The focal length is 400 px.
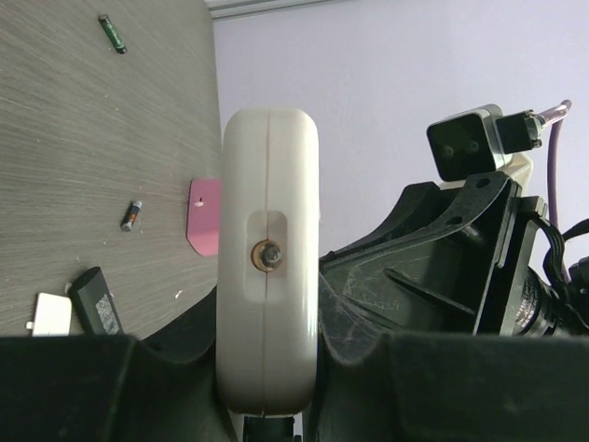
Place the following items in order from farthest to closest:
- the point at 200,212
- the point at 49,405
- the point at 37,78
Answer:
the point at 200,212 → the point at 37,78 → the point at 49,405

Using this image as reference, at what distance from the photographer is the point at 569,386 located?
0.033 metres

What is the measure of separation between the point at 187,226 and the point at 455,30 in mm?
670

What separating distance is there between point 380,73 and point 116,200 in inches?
24.85

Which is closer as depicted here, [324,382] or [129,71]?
[324,382]

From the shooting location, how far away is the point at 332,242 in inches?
33.05

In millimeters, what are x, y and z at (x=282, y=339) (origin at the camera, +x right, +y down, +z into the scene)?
(-2, 20, 67)

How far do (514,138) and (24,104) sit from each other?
34.1 cm

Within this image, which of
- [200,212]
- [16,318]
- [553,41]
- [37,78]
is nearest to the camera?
[16,318]

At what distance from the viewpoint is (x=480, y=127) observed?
0.245 meters

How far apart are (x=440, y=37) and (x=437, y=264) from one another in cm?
78.2

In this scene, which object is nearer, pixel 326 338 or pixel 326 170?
pixel 326 338

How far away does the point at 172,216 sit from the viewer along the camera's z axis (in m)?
0.552

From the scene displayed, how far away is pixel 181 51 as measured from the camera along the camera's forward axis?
0.647 m

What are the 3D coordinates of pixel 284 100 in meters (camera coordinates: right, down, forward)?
(-0.022, -0.257, 0.859)

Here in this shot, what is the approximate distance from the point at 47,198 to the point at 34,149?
0.038 m

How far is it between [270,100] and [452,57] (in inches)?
15.04

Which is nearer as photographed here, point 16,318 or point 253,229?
point 253,229

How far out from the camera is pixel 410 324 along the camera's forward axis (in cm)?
18.9

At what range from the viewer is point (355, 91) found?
84.6 cm

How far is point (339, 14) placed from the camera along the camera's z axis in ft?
2.804

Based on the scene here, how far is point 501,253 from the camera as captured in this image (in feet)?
0.667

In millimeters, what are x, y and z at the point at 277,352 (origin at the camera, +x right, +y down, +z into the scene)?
(-3, 22, 67)
